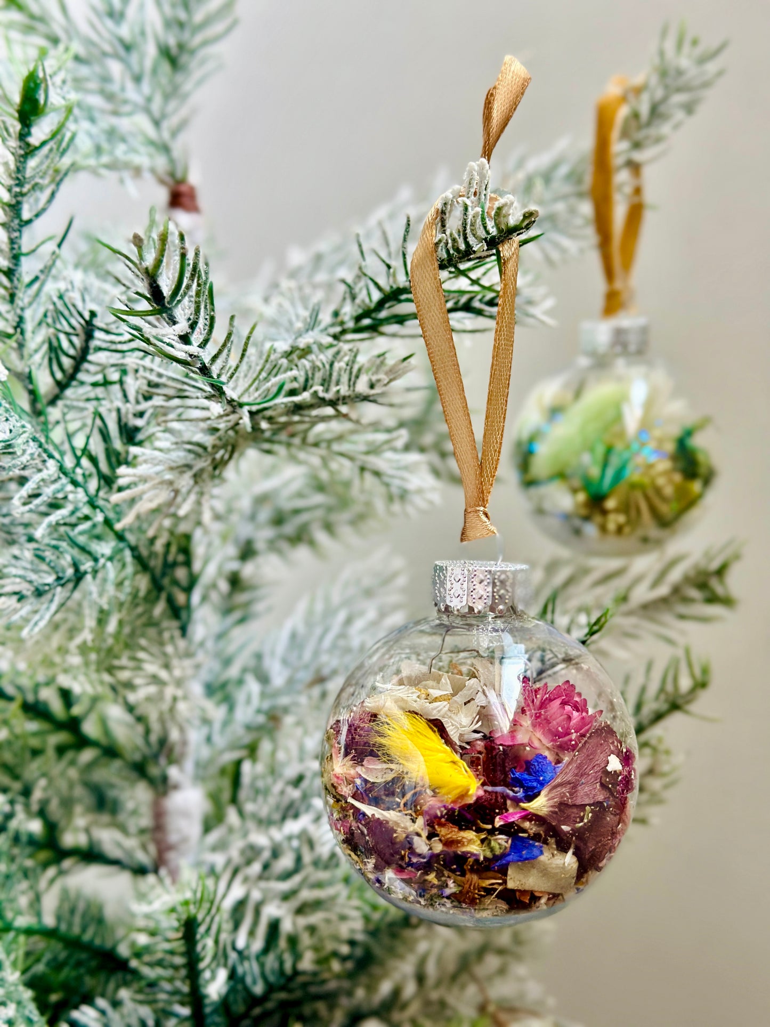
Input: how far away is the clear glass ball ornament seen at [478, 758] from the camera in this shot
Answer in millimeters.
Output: around 257mm
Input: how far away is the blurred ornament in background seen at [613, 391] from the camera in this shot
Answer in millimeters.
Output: around 431mm
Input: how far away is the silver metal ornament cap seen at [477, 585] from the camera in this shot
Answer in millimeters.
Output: around 278mm
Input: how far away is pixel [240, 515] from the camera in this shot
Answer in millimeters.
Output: around 453mm
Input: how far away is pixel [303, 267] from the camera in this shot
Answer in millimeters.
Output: around 435mm
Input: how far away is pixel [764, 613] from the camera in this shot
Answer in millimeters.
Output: around 527mm
